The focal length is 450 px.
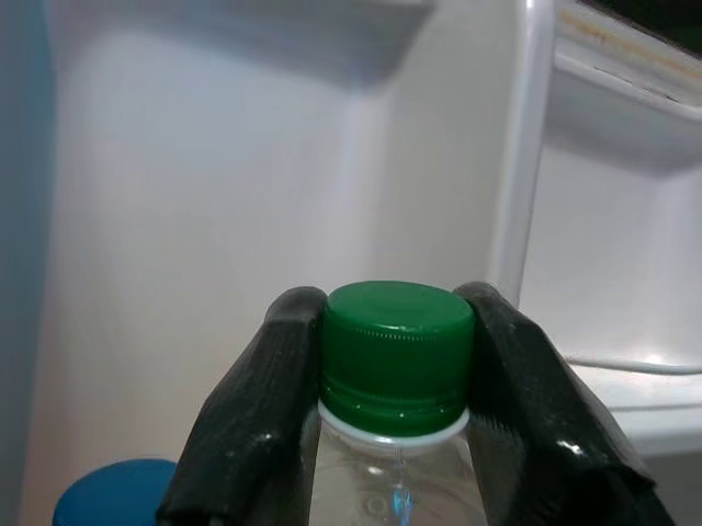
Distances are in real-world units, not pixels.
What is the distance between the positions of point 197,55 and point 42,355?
0.094m

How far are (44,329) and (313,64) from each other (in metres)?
0.109

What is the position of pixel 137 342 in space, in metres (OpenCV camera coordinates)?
(-0.063, 0.023, 0.128)

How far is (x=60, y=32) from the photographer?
0.377ft

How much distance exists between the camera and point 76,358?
0.403 ft

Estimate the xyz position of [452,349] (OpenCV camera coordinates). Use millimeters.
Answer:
(16, 14, 72)

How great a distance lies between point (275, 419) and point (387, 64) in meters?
0.123

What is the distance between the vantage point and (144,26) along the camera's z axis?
124mm

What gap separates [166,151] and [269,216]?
0.035 meters

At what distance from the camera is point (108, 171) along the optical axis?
0.403 ft

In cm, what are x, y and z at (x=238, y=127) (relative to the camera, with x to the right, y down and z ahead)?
(-3.5, -4.1, 13.4)

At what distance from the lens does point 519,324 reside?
76mm

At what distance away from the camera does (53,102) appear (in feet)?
0.377

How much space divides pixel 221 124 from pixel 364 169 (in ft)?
0.154

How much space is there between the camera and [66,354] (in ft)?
0.400

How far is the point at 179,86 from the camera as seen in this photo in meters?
0.128

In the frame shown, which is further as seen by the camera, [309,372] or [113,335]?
[113,335]

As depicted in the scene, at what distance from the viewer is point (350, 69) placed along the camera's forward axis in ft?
0.476

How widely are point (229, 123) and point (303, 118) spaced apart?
23 millimetres

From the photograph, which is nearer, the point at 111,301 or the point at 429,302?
the point at 429,302

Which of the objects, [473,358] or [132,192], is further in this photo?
[132,192]
